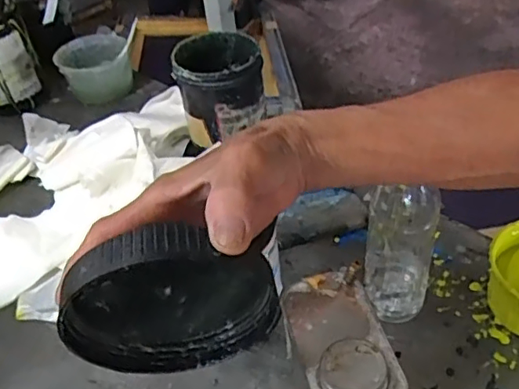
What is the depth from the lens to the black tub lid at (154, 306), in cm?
28.9
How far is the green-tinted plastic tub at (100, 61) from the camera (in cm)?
87.5
